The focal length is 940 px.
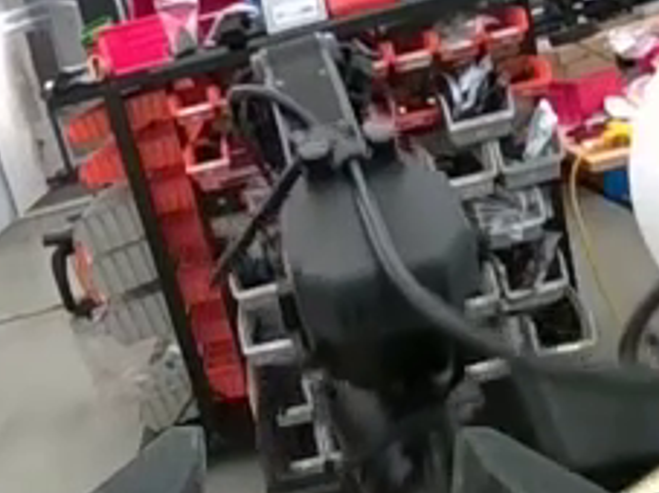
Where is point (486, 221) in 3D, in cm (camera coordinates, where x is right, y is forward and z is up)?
(35.3, 221.9, 5.3)

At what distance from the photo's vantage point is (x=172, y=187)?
252.4 cm

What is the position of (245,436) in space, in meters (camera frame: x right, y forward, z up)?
(-0.255, 2.747, -0.564)

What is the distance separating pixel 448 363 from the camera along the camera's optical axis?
12.12 inches

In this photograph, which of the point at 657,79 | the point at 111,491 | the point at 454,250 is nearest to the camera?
the point at 111,491

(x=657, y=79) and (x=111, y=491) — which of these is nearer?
(x=111, y=491)

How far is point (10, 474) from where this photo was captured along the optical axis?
3.096 meters

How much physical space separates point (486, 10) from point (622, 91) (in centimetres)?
67.3

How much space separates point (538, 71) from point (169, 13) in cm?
95.8

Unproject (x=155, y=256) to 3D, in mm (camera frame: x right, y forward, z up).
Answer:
(-497, 2623, -30)

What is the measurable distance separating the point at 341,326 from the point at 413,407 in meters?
0.043

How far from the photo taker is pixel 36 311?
501.7 centimetres

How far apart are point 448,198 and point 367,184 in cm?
2.7

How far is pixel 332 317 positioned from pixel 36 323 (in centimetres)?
485.4

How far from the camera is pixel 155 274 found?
2714mm

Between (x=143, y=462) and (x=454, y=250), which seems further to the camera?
(x=454, y=250)

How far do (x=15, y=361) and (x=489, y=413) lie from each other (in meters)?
4.347

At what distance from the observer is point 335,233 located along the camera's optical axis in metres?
0.302

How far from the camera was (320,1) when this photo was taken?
216.6 centimetres

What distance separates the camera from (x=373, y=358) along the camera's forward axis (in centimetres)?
29.9

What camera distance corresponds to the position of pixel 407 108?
2.210 m

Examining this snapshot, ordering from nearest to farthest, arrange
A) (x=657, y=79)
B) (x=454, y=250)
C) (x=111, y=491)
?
(x=111, y=491) < (x=454, y=250) < (x=657, y=79)
